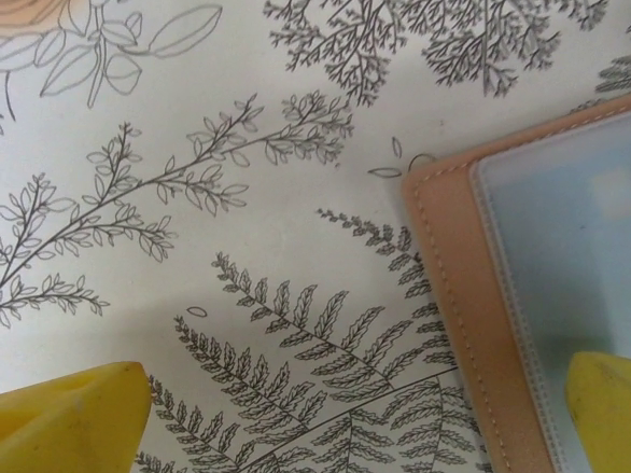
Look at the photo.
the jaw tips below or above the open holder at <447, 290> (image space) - below
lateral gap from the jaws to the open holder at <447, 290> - 2.3 centimetres to the right
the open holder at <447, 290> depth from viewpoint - 10.4 centimetres
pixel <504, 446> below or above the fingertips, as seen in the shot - below
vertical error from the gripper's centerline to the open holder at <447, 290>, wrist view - 1.2 centimetres up
